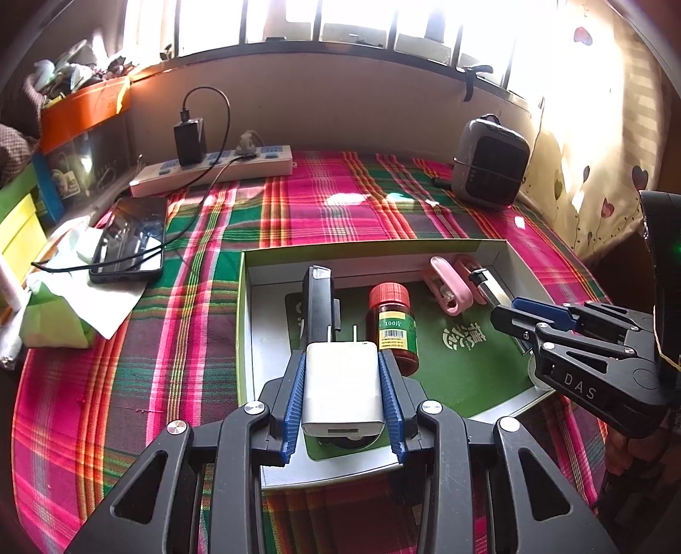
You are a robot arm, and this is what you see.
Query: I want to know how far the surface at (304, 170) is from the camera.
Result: About 36.3 centimetres from the camera.
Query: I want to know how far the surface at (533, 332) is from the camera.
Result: About 12.8 centimetres from the camera.
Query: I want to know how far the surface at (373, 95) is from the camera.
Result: About 39.4 centimetres from the camera.
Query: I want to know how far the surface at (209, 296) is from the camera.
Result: About 18.3 centimetres from the camera.
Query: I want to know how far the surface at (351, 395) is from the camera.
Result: About 9.7 centimetres from the camera.
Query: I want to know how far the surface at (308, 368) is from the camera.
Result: About 10.6 centimetres from the camera.
